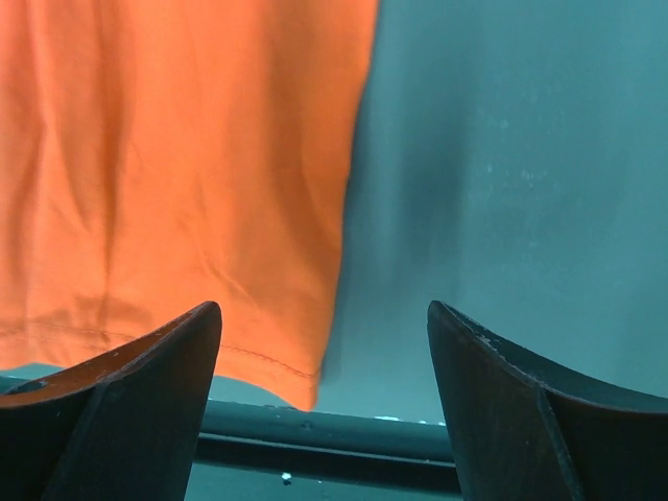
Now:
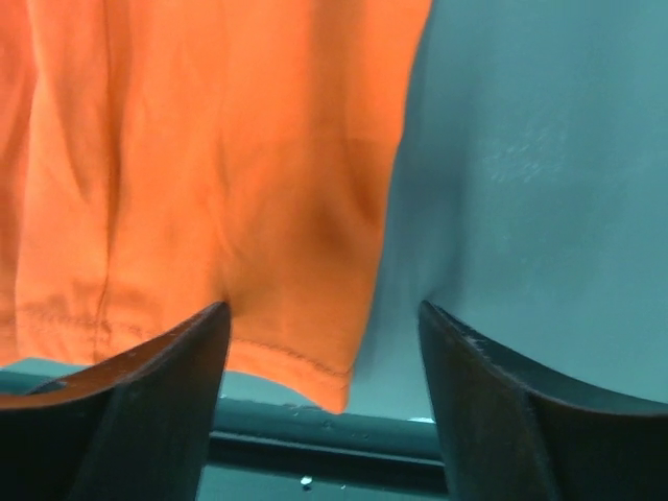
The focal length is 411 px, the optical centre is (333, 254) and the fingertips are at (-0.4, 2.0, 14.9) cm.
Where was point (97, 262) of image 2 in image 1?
[97, 280]
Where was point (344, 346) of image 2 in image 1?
[310, 350]
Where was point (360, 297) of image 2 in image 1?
[322, 307]
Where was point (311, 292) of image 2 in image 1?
[280, 304]
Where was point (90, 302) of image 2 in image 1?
[91, 314]
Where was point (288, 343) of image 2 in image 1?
[263, 349]
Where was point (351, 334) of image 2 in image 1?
[315, 339]
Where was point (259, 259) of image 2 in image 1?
[233, 277]
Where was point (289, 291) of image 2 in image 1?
[261, 304]
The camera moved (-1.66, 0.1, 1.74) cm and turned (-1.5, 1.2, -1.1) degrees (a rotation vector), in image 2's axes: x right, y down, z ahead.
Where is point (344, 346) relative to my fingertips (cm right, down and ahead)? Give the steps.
Match in image 1: (310, 350)
Lens distortion: small
With the camera's turn undone = (310, 350) rotated by (1.5, -1.2, 1.1) degrees = (300, 338)
Shift in x = 300 - 344 = -44 px
Pixels from centre = 300 - 333 = -33 px
Depth = (focal length * move right - pixels from centre * move ahead) / shift = (411 * (-1.66) - (-33) * 1.74) / (-44) = (-682.26 - (-57.42)) / (-44) = -624.84 / (-44) = 14.2 cm
Right of the camera = (x - centre x) * depth / focal length = (344 - 333) * 14.2 / 411 = 0.4 cm
Down from the camera = (y - centre y) * depth / focal length = (346 - 254) * 14.2 / 411 = 3.2 cm
From the fingertips = (right, down, depth) - fingertips = (0.4, 3.2, 14.2) - (-0.4, 2.0, 14.9) = (0.8, 1.2, -0.7) cm
Between the fingers? yes
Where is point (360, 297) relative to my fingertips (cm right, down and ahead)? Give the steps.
Match in image 1: (322, 307)
Lens distortion: small
With the camera's turn undone = (322, 307) rotated by (1.5, -1.2, 1.1) degrees = (313, 296)
Shift in x = 313 - 360 = -47 px
Pixels from centre = 313 - 333 = -20 px
Depth = (focal length * move right - pixels from centre * move ahead) / shift = (411 * (-1.66) - (-20) * 1.74) / (-47) = (-682.26 - (-34.8)) / (-47) = -647.46 / (-47) = 13.8 cm
Right of the camera = (x - centre x) * depth / focal length = (360 - 333) * 13.8 / 411 = 0.9 cm
Down from the camera = (y - centre y) * depth / focal length = (297 - 254) * 13.8 / 411 = 1.4 cm
From the fingertips = (right, down, depth) - fingertips = (0.9, 1.4, 13.8) - (-0.4, 2.0, 14.9) = (1.3, -0.6, -1.1) cm
Between the fingers? maybe
